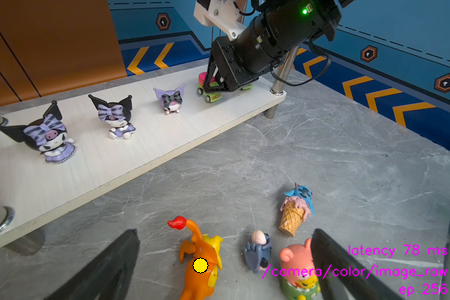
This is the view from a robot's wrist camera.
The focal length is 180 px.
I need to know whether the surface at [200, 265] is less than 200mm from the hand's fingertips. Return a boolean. True
